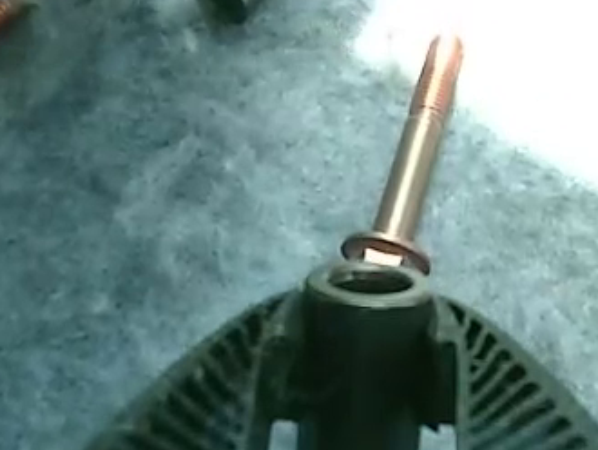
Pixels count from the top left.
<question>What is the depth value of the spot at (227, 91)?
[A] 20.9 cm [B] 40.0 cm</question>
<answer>A</answer>
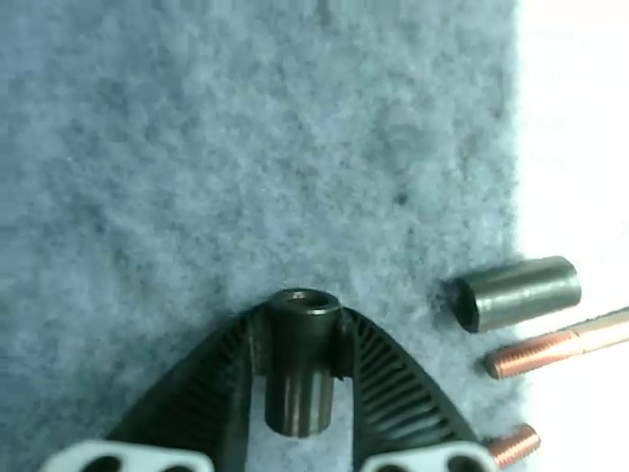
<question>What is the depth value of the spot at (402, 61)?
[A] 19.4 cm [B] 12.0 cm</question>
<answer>B</answer>
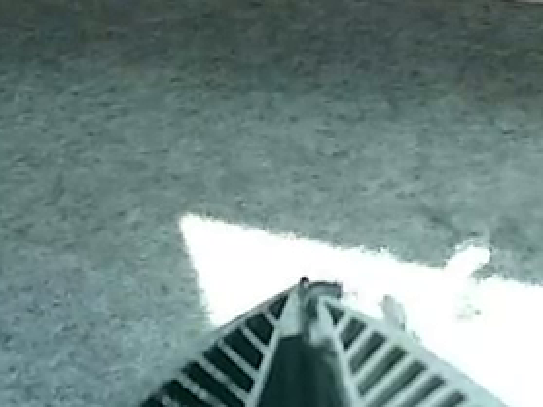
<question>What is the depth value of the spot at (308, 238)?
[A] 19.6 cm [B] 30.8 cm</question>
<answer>B</answer>
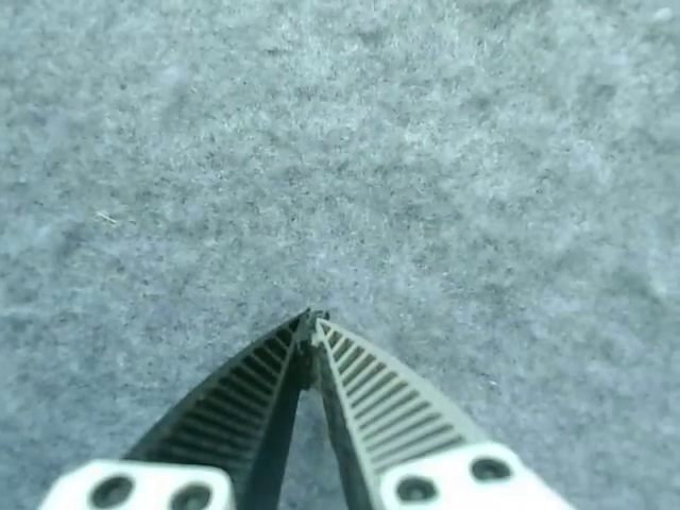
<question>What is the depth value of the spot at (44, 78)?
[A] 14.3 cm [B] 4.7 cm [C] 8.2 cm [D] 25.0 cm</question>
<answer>A</answer>
